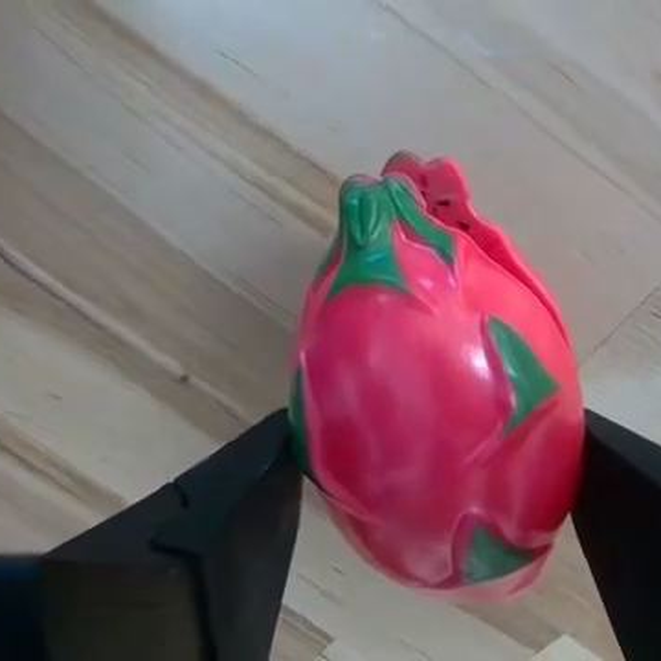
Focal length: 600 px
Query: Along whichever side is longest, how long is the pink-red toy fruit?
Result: approx. 6.2cm
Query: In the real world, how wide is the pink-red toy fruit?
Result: approx. 4.3cm
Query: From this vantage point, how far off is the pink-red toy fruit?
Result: approx. 8.1cm
